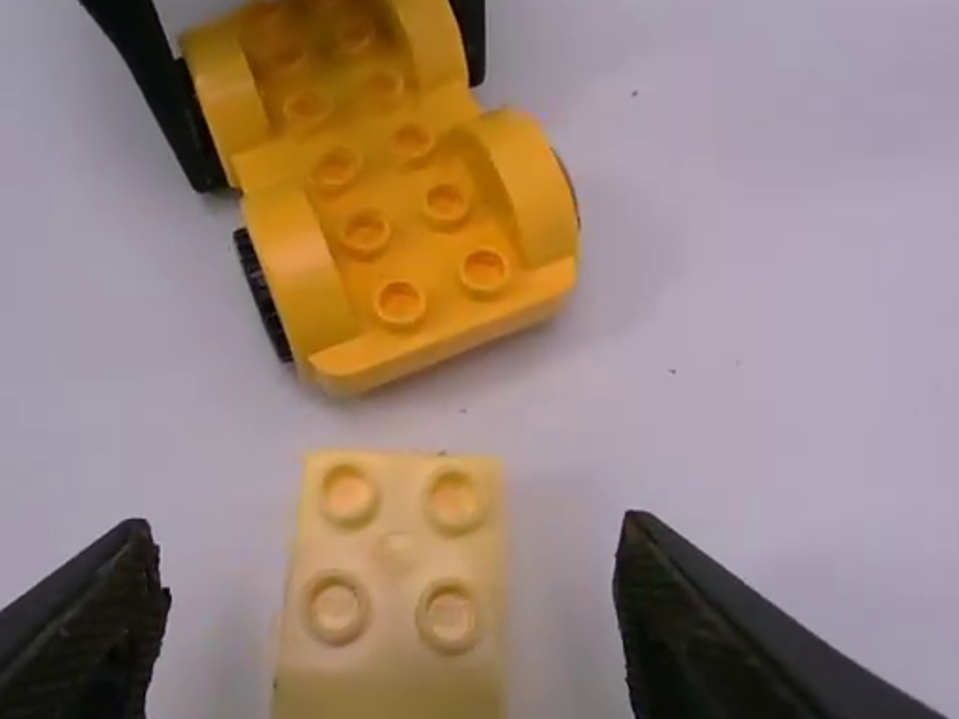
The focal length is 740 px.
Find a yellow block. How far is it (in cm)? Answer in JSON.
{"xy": [395, 589], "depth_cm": 10.8}
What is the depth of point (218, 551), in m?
0.130
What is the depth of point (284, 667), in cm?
10.3
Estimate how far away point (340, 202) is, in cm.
14.3
